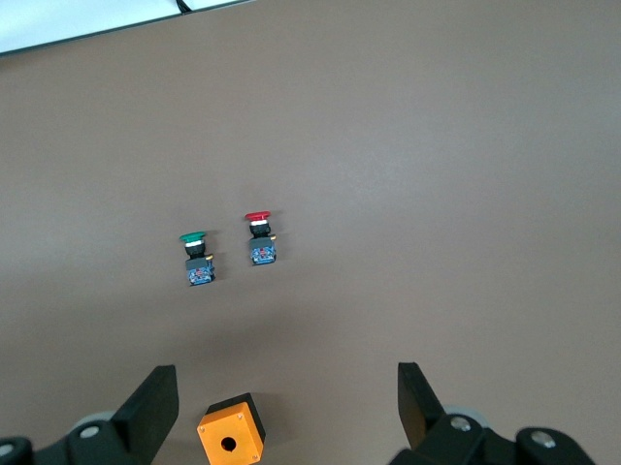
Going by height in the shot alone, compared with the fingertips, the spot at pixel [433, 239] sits higher.
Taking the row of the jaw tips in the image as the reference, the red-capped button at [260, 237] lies above it.
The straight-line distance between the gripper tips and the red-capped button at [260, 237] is 410 mm.
